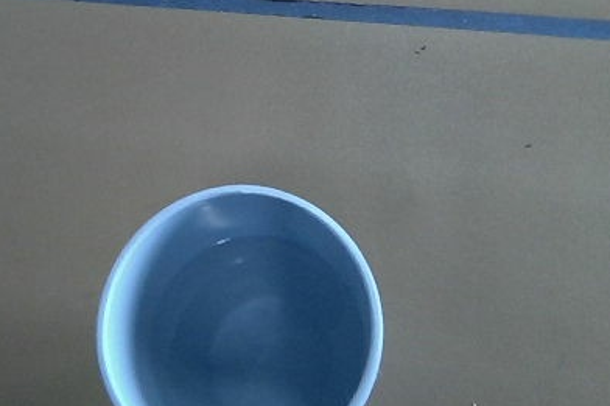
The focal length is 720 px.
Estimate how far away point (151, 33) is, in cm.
35.6
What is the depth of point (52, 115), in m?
0.349
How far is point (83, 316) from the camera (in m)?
0.311
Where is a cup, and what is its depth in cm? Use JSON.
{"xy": [240, 322], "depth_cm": 27.8}
